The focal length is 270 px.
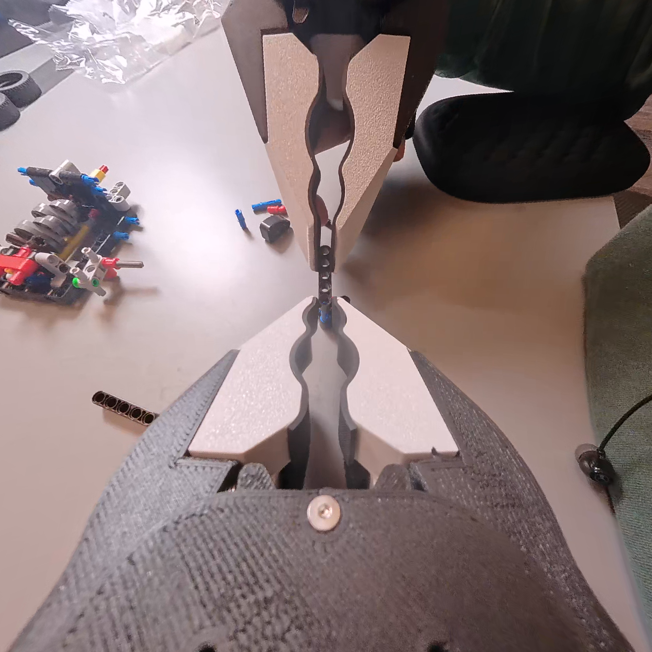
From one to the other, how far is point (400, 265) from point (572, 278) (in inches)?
4.70

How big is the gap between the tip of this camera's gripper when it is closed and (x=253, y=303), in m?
0.06

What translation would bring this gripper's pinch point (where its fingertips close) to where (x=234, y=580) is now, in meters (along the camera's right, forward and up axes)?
(-0.014, -0.110, -0.054)

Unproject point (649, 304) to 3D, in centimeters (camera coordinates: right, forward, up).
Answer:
(17.1, 14.4, 1.1)

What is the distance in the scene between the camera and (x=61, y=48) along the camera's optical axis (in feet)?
1.06

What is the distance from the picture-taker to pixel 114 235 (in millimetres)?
201

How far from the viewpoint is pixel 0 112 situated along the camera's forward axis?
0.26 metres

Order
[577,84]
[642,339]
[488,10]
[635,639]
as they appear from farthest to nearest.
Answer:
[577,84], [488,10], [642,339], [635,639]

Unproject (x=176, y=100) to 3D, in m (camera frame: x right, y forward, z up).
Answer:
(-0.160, 0.292, 0.241)

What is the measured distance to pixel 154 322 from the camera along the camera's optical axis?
178 mm

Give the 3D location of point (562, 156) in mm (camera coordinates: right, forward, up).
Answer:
(188, 217, 135)

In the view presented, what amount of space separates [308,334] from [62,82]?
1.474 feet

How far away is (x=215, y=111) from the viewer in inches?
11.12

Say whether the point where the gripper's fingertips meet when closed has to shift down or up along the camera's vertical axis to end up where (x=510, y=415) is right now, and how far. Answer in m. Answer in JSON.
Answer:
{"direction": "down", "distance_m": 0.064}

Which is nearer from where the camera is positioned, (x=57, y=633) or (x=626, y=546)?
(x=57, y=633)

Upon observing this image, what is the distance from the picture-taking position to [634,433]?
0.13m

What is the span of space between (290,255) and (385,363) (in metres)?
0.14

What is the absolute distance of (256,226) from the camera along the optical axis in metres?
0.21

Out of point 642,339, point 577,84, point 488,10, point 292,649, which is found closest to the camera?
point 292,649

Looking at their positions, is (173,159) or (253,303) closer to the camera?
(253,303)

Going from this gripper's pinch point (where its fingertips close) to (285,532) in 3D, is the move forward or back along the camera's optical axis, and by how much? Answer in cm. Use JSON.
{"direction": "back", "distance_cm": 10.5}

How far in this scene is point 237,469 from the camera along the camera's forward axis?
0.203 ft

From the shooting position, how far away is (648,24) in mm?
184

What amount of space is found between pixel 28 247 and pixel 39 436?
0.12 metres

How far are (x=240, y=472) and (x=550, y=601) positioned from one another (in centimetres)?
5.6

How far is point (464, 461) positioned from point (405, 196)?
0.716 feet
